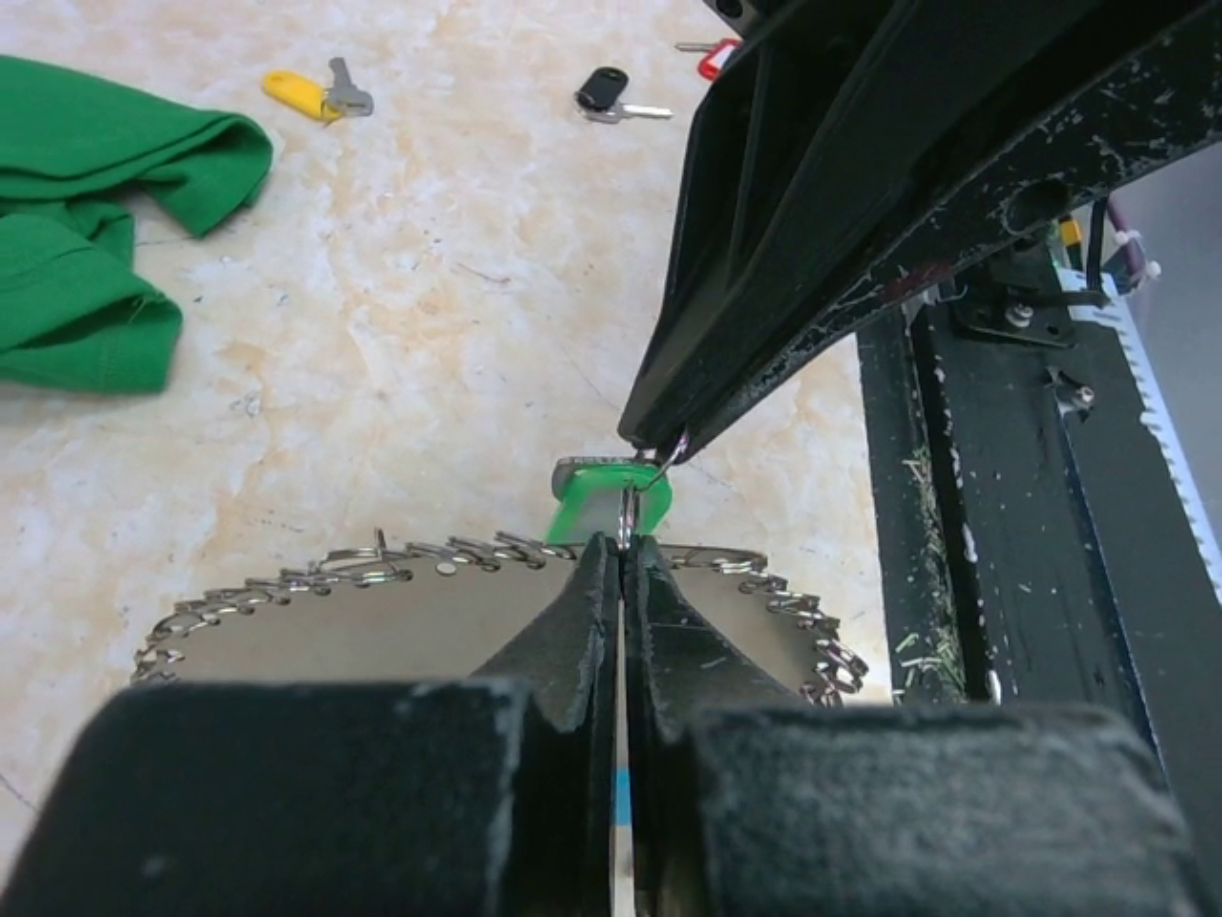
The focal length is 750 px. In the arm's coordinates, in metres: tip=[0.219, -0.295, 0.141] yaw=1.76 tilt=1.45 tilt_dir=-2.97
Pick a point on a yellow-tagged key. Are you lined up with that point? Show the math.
Yellow-tagged key: at (287, 86)
Spot straight below the gripper: (586, 719)
Offset right in the image ~ -0.173 m
Offset up in the image ~ 0.322 m
Image right, in the arm's axes = (cos(yaw), sin(yaw)) = (cos(1.76), sin(1.76)) = (-0.188, 0.982)
Image up, in the arm's axes = (-sin(yaw), cos(yaw)) = (-0.982, -0.188)
Move = offset right * image right + offset up * image up = -0.173 * (-0.188, 0.982) + 0.322 * (-0.982, -0.188) = (-0.284, -0.230) m
Target = tip + move = (0.219, -0.295) + (-0.284, -0.230) = (-0.065, -0.525) m
Distance to move = sqrt((-0.284)**2 + (-0.230)**2) = 0.365 m
Lined up (within 0.02 m)? 0.365 >= 0.02, so no
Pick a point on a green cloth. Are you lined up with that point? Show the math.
Green cloth: at (86, 325)
Spot straight below the gripper: (586, 719)
Offset right in the image ~ -0.194 m
Offset up in the image ~ 0.128 m
Image right, in the arm's axes = (cos(yaw), sin(yaw)) = (cos(1.76), sin(1.76)) = (-0.188, 0.982)
Image up, in the arm's axes = (-sin(yaw), cos(yaw)) = (-0.982, -0.188)
Move = offset right * image right + offset up * image up = -0.194 * (-0.188, 0.982) + 0.128 * (-0.982, -0.188) = (-0.089, -0.215) m
Target = tip + move = (0.219, -0.295) + (-0.089, -0.215) = (0.130, -0.510) m
Distance to move = sqrt((-0.089)**2 + (-0.215)**2) = 0.233 m
Lined up (within 0.02 m)? 0.233 >= 0.02, so no
